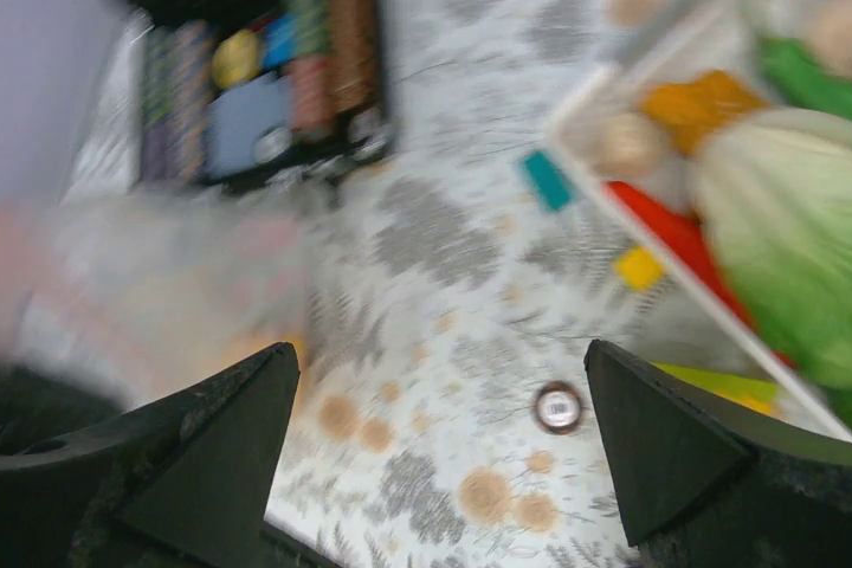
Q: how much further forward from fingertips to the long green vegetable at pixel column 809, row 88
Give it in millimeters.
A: 225 millimeters
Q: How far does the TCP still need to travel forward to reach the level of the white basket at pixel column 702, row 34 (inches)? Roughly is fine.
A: 12 inches
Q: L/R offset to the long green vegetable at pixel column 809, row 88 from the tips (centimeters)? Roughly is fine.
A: Right: 23 centimeters
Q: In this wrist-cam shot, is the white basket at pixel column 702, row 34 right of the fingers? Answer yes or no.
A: Yes
